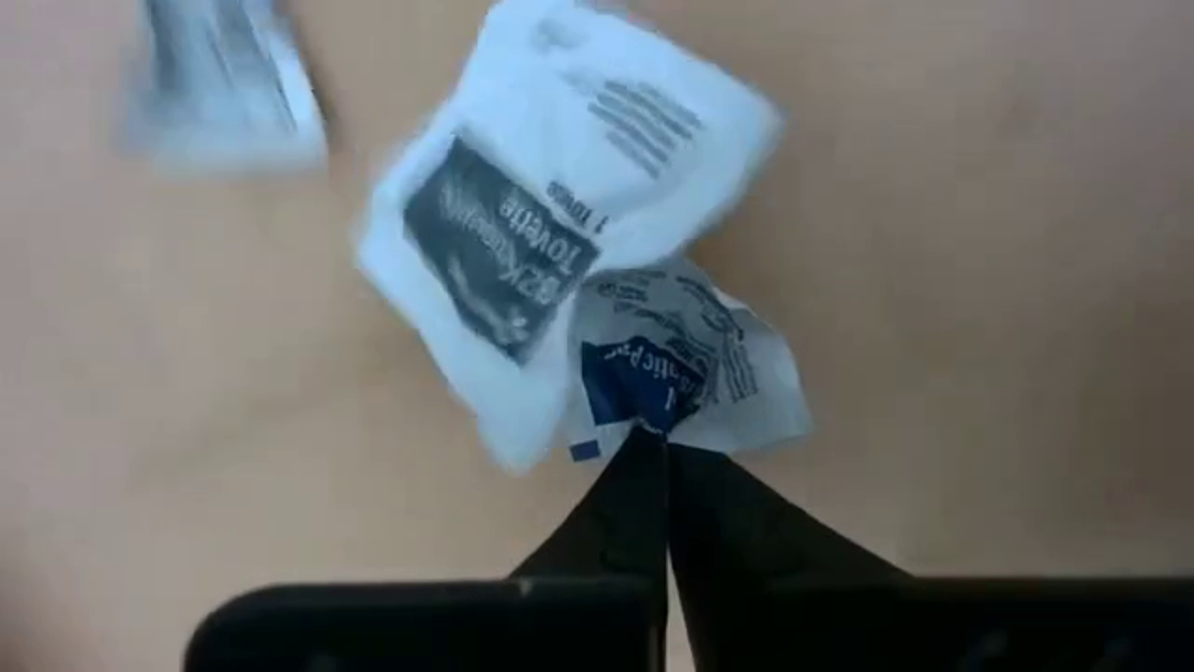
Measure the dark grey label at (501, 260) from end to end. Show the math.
Physical size ~ 2.8 cm
Edge pixels: (415, 193), (557, 305)
Size in pixels = sqrt((557 - 415)**2 + (305 - 193)**2) = 181 px
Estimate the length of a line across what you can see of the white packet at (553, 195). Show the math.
Physical size ~ 5.8 cm
Edge pixels: (438, 364), (660, 38)
Size in pixels = sqrt((660 - 438)**2 + (364 - 38)**2) = 394 px
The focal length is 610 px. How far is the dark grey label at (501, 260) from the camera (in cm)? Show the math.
Distance = focal length * physical size / size in pixels = 610 * 2.8 / 181 = 9.4 cm
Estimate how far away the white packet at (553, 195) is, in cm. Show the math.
Distance = focal length * physical size / size in pixels = 610 * 5.8 / 394 = 9.0 cm
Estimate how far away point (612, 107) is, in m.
0.08
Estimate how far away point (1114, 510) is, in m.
0.11
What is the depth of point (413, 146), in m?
0.09
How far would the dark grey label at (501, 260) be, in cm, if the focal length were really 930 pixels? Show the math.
Distance = focal length * physical size / size in pixels = 930 * 2.8 / 181 = 14.4 cm
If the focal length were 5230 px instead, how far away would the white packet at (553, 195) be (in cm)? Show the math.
Distance = focal length * physical size / size in pixels = 5230 * 5.8 / 394 = 77.0 cm
